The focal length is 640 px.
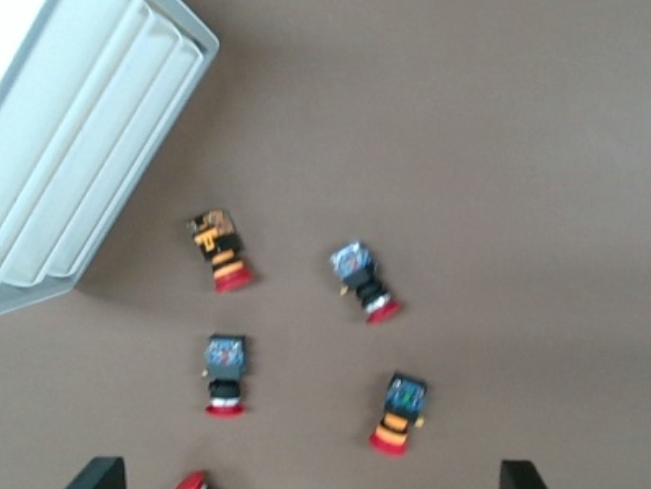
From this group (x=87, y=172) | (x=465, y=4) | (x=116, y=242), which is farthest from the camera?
(x=116, y=242)

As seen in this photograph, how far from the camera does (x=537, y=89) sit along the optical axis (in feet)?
1.977

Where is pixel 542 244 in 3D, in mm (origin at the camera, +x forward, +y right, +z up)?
(615, 213, 0)

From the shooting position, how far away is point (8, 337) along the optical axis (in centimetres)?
65.5

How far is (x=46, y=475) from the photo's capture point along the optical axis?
0.664 m

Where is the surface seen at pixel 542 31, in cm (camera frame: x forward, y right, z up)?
(59.8, 20.7, 20.3)

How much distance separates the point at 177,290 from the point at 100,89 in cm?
24.3

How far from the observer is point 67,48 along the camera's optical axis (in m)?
0.386

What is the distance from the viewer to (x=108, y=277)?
64.3 cm

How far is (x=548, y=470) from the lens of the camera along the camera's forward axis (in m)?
0.632

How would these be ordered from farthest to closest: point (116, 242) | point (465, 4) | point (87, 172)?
point (116, 242)
point (465, 4)
point (87, 172)

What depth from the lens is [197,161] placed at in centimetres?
62.8

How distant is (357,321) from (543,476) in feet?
0.821

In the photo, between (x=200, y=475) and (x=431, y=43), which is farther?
(x=200, y=475)

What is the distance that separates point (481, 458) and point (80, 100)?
495 millimetres

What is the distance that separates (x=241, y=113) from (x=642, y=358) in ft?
1.529

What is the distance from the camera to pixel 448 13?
602mm

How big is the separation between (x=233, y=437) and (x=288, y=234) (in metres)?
0.216

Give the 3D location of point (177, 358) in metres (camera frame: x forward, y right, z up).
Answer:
(0.646, -0.149, -0.116)

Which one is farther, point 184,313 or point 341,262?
point 184,313

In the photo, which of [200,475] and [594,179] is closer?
[594,179]

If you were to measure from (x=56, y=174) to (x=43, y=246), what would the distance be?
9.5 centimetres

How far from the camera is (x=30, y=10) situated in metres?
0.338
